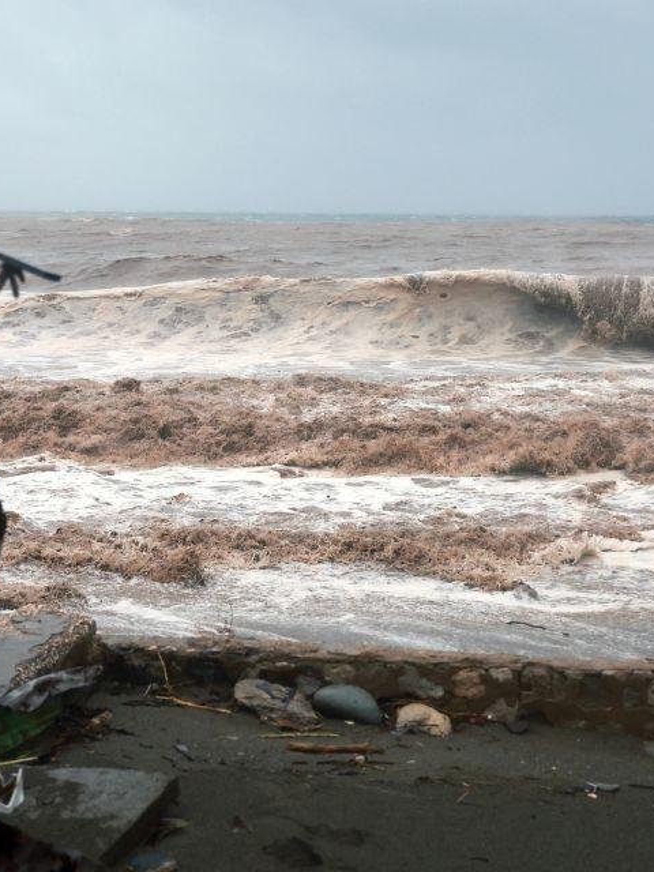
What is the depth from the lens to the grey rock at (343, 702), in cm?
597.3
